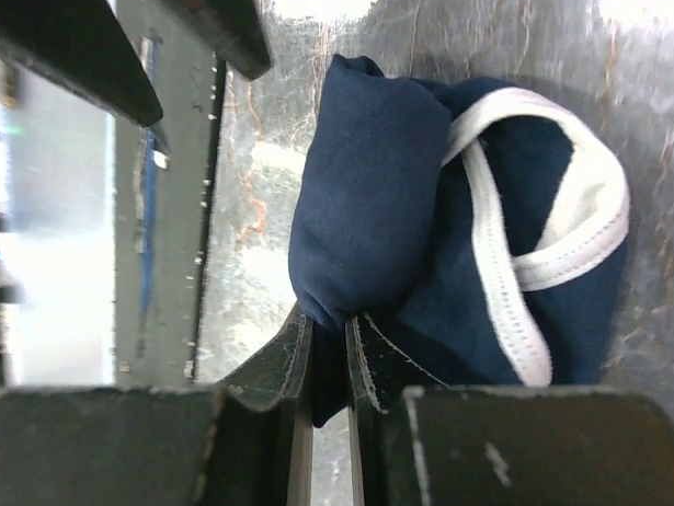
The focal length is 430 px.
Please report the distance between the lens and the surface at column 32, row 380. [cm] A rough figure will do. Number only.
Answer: 61
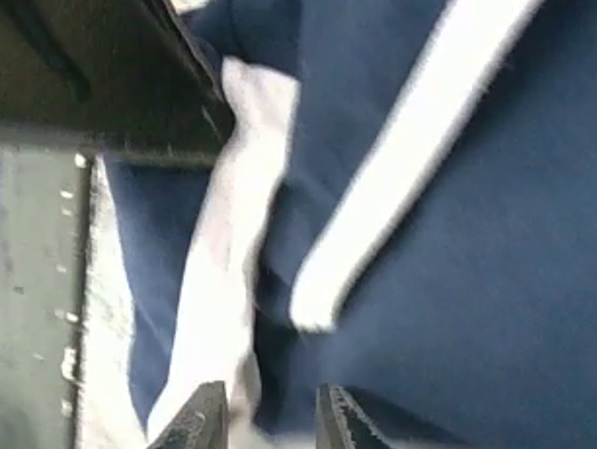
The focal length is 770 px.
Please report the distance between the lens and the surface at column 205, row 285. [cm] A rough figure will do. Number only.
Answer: 16
